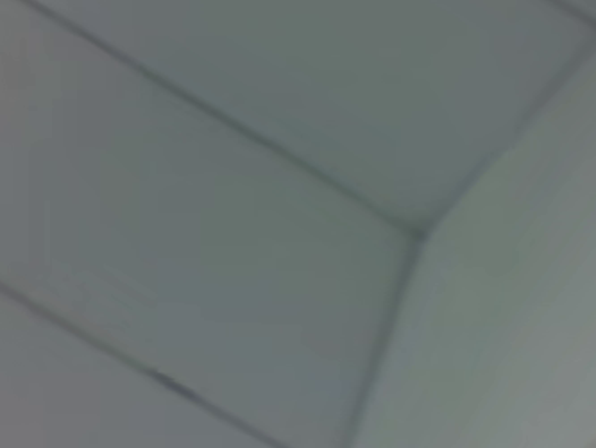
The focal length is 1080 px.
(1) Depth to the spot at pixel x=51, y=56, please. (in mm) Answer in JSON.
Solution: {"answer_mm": 1274}
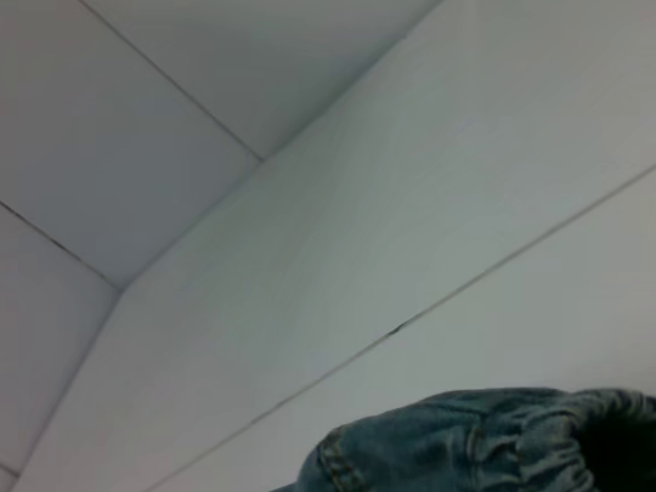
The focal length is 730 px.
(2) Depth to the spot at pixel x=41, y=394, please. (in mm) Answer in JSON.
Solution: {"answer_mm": 1065}
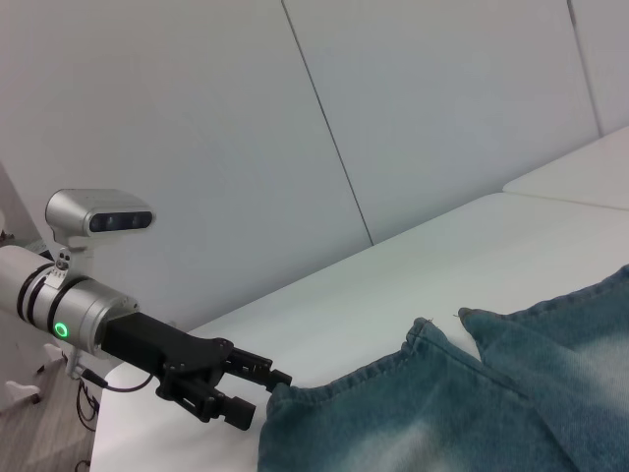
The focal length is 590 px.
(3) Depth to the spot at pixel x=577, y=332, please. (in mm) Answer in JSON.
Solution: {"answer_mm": 453}
